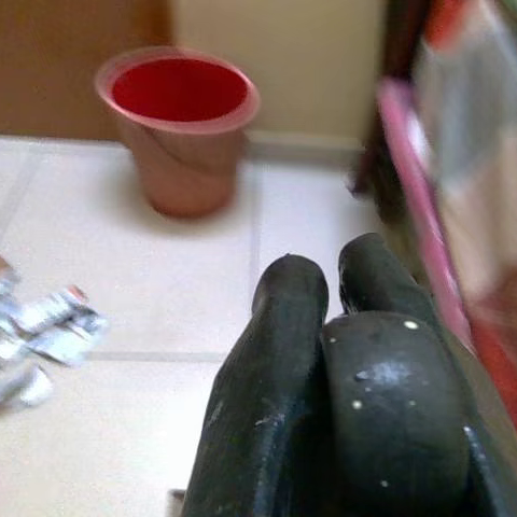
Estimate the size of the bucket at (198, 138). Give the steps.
True size: about 35.3 cm
Endpoints: (157, 47), (228, 202)
Apparent size = sqrt((228 - 157)^2 + (202 - 47)^2) = 170 px
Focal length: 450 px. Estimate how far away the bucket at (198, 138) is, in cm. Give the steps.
Distance = focal length * true size / apparent size = 450 * 35.3 / 170 = 93.4 cm
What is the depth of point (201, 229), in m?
1.00
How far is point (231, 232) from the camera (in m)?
1.01
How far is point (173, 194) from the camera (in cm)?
93.7
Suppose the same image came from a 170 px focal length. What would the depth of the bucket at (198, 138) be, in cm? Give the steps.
Distance = focal length * true size / apparent size = 170 * 35.3 / 170 = 35.3 cm
